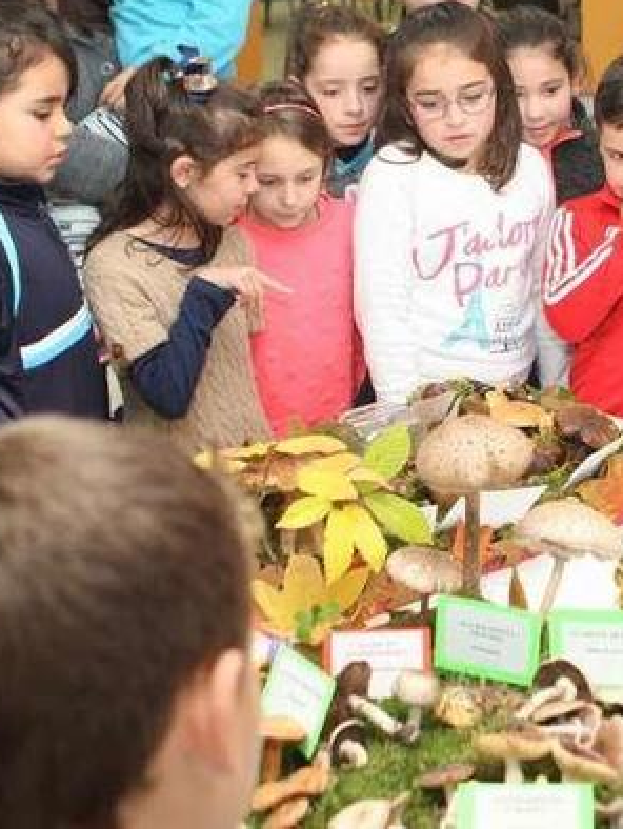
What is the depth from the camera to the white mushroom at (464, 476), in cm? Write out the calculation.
Opposite edges: (530, 438), (463, 575)
Physical size across the view ~ 20.7 cm
Apparent size = sqrt((530 - 463)**2 + (575 - 438)**2) = 153 px
Focal length ~ 1450 px
Depth = focal length * physical size / apparent size = 1450 * 20.7 / 153 = 196.2 cm
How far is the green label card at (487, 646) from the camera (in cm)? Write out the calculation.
Opposite edges: (433, 641), (541, 641)
Physical size across the view ~ 12.6 cm
Apparent size = 541 - 433 = 108 px
Depth = focal length * physical size / apparent size = 1450 * 12.6 / 108 = 169.2 cm
